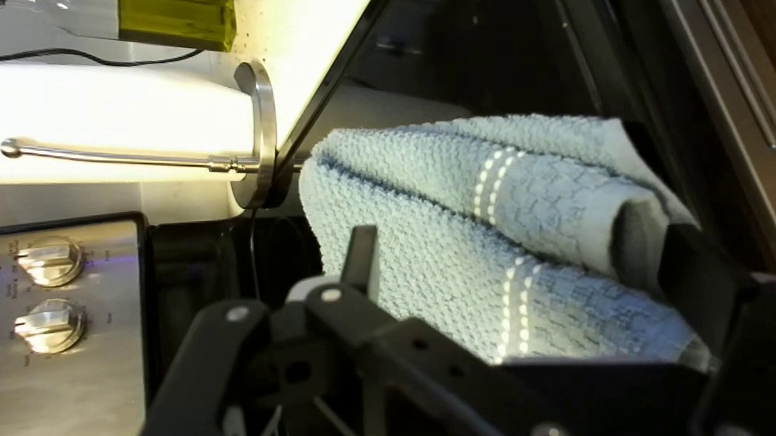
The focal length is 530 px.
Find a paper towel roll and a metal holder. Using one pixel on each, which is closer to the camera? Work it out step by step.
Paper towel roll: at (83, 108), depth ≈ 48.4 cm
Metal holder: at (255, 165), depth ≈ 54.6 cm
Compare the depths: 48.4 < 54.6
Closer to the camera: paper towel roll
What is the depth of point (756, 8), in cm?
25.0
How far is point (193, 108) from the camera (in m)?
0.534
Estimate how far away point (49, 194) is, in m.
0.645
